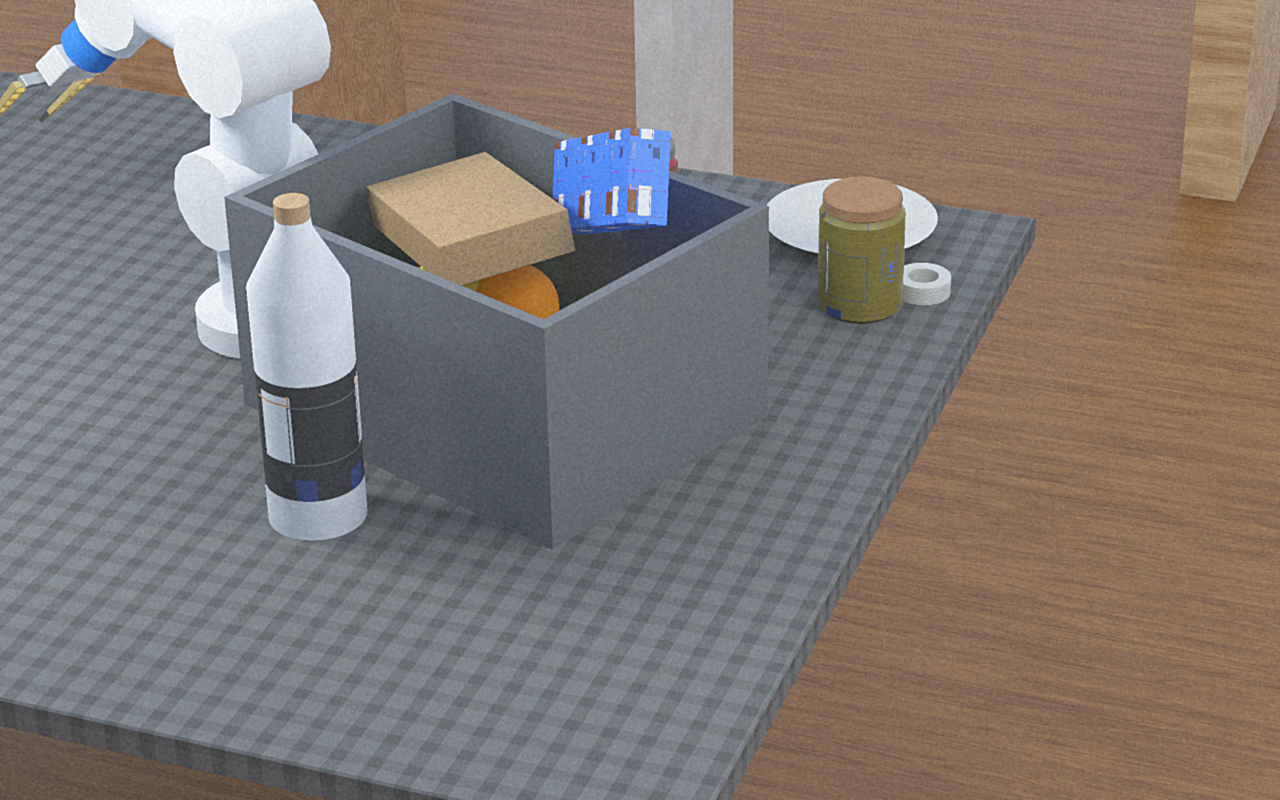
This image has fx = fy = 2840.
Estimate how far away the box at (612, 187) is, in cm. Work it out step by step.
True span ≈ 9.0 cm
Edge pixels: (612, 131), (612, 231)
Span in the image = 231 − 131 = 100 px
Depth = focal length × true span / span in the image = 2840 × 9.0 / 100 = 255.6 cm
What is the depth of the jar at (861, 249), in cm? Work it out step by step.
True span ≈ 14.5 cm
Edge pixels: (859, 323), (863, 177)
Span in the image = √((863 − 859)² + (323 − 177)²) = 146 px
Depth = focal length × true span / span in the image = 2840 × 14.5 / 146 = 282.1 cm
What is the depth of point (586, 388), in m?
2.447
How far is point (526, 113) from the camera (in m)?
4.825
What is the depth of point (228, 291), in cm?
279.1
